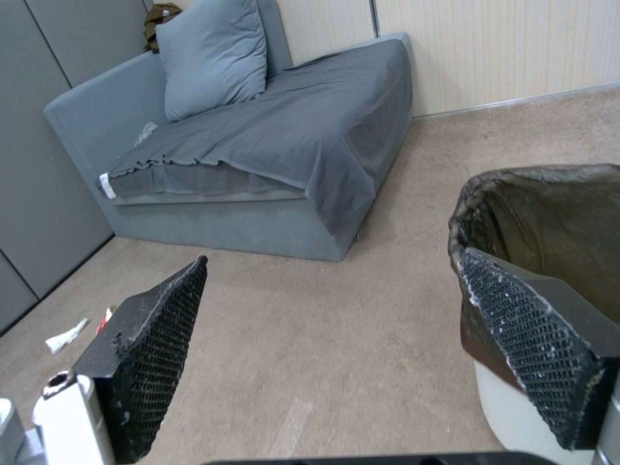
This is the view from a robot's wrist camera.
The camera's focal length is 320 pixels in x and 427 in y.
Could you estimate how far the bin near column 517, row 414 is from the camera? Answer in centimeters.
39.0 cm.

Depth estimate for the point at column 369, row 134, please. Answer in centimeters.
83.7 cm.

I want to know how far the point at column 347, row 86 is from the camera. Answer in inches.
36.5 in.

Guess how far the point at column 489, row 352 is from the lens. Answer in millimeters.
368 mm.

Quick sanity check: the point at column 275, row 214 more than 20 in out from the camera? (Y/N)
Y.

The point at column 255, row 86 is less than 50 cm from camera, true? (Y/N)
N.

